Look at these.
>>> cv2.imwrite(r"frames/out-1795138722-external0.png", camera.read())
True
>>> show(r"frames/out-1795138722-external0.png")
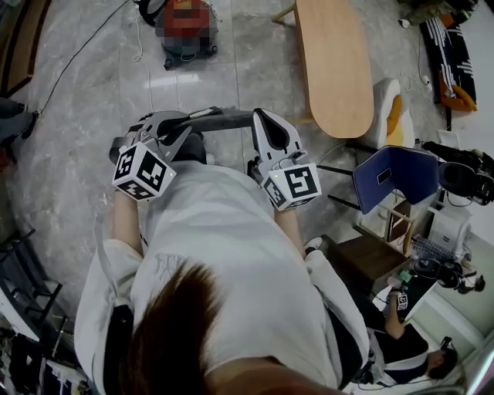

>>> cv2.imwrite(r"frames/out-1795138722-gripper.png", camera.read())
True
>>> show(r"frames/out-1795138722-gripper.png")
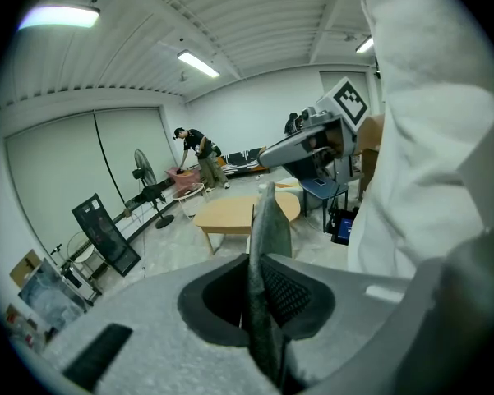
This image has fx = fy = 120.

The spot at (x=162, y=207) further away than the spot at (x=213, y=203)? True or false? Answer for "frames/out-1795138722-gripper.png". True
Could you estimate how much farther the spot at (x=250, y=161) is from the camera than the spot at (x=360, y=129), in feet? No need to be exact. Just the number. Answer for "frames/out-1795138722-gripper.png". 11
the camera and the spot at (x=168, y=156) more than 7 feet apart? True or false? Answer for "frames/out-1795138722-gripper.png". True
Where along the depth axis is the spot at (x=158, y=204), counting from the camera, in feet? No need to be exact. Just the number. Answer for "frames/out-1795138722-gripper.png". 8
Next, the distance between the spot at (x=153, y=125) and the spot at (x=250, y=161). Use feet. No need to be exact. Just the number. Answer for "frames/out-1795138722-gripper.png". 9
